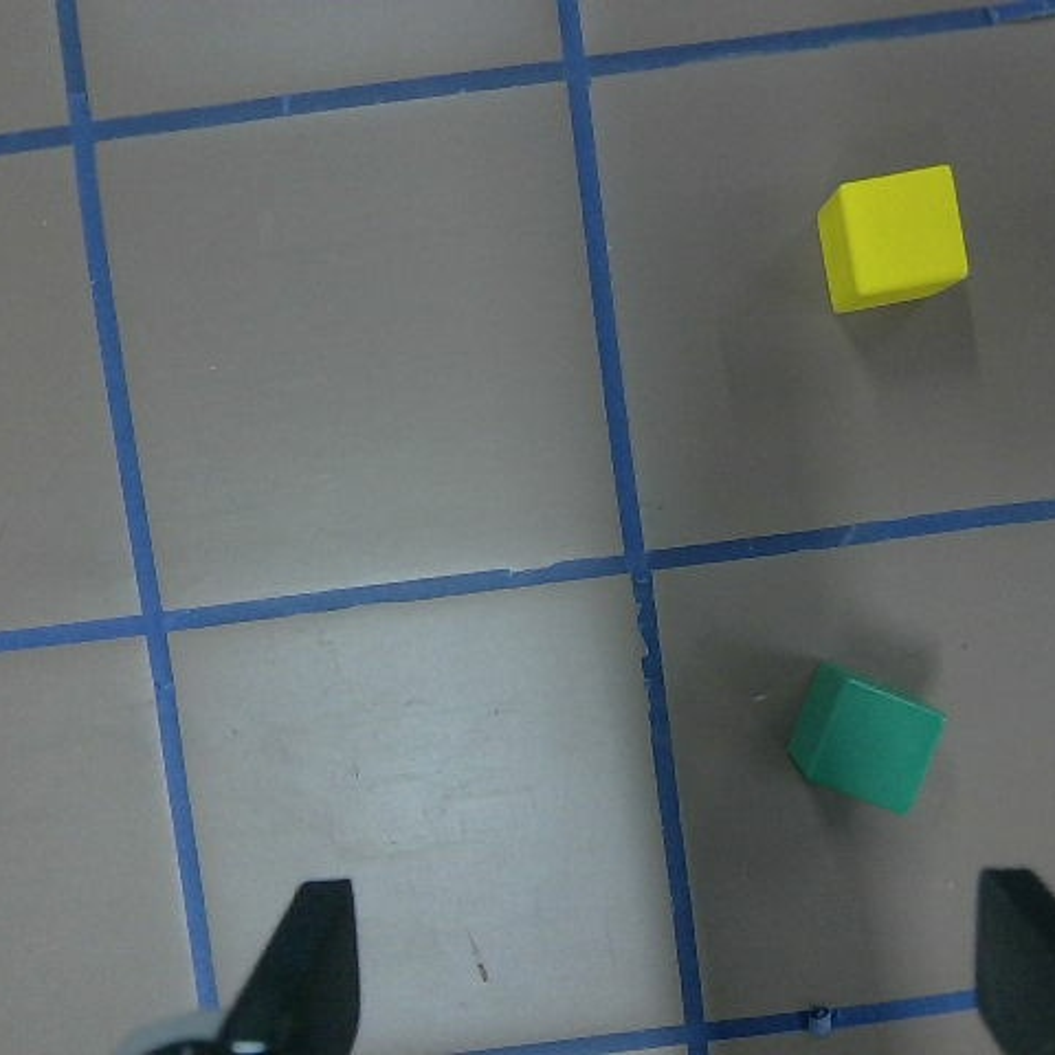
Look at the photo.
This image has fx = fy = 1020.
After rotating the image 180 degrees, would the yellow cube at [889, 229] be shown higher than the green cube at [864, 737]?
No.

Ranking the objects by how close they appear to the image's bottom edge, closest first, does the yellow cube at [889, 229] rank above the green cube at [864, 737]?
No.

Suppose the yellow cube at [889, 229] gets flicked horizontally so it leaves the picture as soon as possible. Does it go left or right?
Right.

